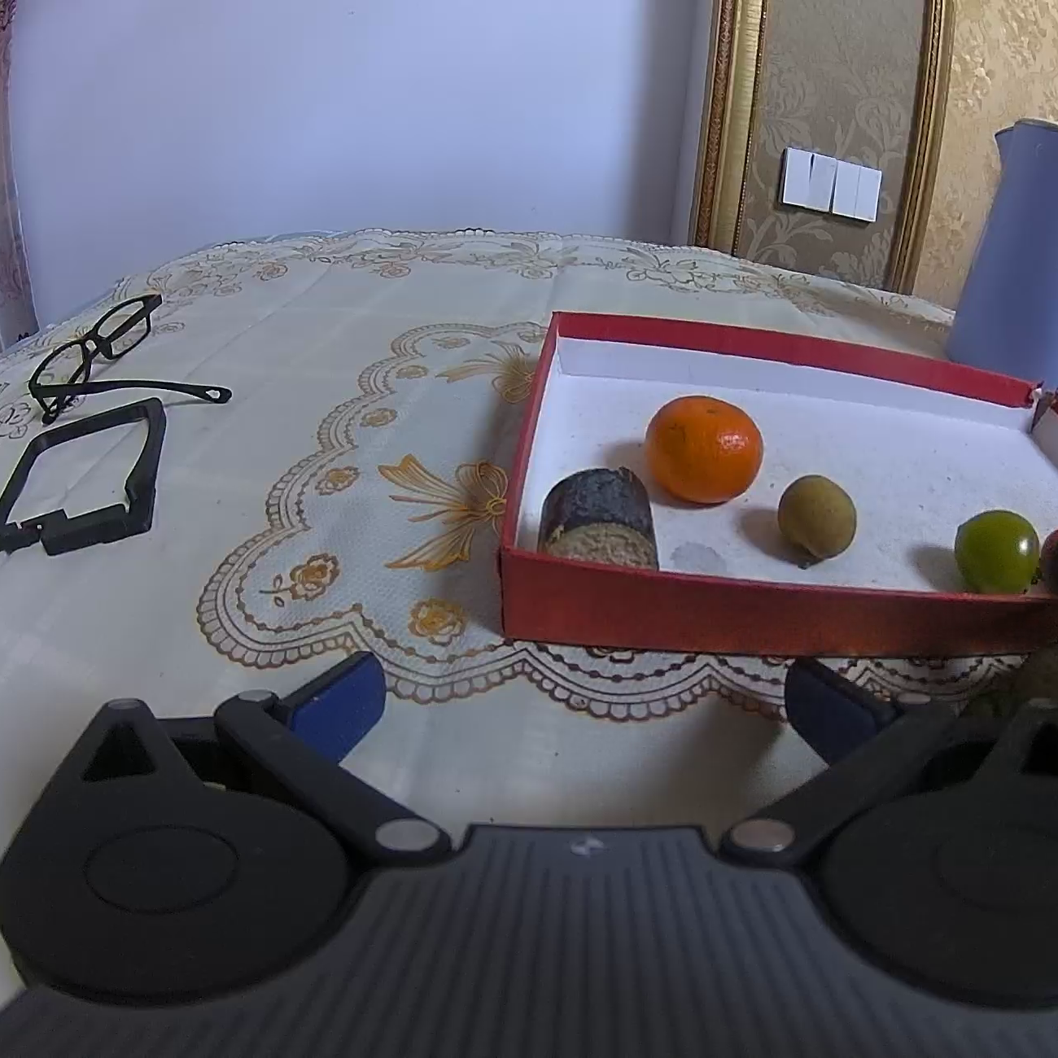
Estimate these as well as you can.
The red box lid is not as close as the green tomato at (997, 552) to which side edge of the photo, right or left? right
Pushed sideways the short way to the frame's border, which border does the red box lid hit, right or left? right
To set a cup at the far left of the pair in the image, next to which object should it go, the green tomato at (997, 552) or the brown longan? the brown longan
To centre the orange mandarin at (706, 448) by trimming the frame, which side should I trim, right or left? left
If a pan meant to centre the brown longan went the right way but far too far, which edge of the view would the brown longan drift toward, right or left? left
